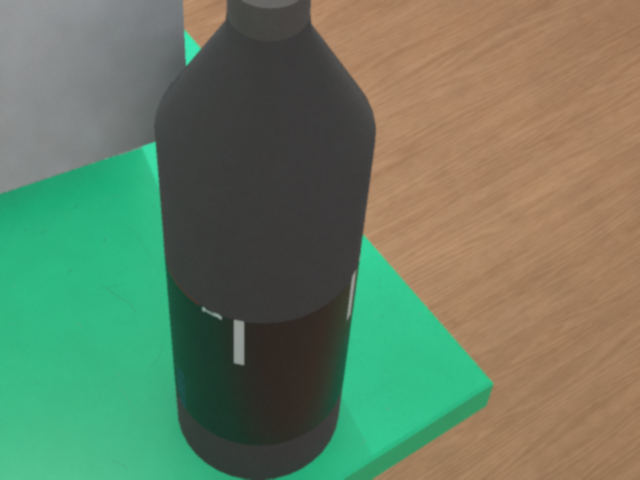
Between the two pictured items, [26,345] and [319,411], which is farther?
[26,345]

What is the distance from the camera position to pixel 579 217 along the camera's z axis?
179.2 centimetres

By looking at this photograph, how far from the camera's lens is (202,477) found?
67.4 cm

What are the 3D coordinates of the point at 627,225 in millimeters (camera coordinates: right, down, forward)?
(427, -20, 1788)

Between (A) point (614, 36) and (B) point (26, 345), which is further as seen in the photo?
(A) point (614, 36)

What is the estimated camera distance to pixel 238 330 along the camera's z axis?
55.5cm

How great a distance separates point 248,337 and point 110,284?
0.204 meters

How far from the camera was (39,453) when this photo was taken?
0.677 m

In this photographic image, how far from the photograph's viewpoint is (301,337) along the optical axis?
0.566 meters

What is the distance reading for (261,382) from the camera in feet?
1.936

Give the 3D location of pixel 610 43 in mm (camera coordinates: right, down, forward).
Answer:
(449, -304, 1993)

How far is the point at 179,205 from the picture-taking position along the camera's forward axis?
1.659ft

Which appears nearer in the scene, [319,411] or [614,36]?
[319,411]

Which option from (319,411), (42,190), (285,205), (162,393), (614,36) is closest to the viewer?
(285,205)

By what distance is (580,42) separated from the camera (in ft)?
6.533

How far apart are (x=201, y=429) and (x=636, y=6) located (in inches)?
61.96

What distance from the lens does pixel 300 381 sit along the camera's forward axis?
59.8 centimetres

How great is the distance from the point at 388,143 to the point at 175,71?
52.41 inches

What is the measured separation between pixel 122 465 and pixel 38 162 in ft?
0.672

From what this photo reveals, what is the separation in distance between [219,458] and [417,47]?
4.528ft

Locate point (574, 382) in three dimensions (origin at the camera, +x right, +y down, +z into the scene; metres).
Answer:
(0.323, 0.181, 1.637)

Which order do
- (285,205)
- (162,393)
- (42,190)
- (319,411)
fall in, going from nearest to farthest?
(285,205) < (319,411) < (162,393) < (42,190)

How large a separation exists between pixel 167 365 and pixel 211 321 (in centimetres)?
16.2
